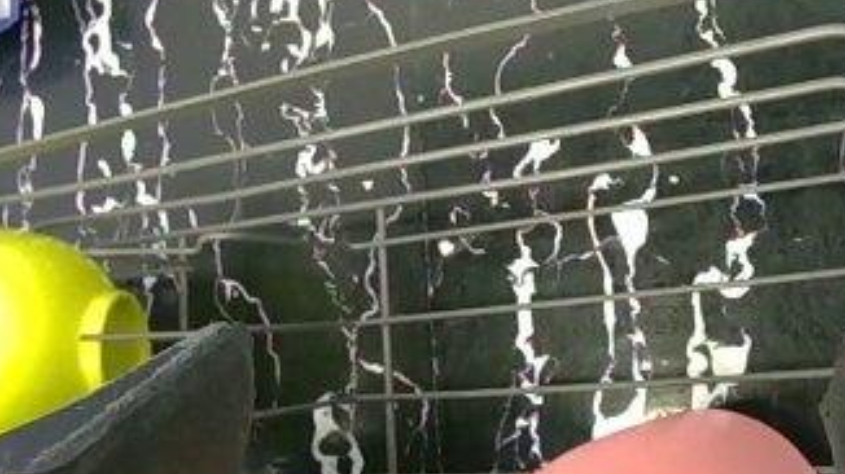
Should you shift left or right to be lined up with the yellow-green bowl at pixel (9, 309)? Tell me briefly.
Answer: Looks like left.
Depth of the yellow-green bowl from the viewer in mm? A rough figure will do. Tell me briefly.
Answer: Roughly 373 millimeters.
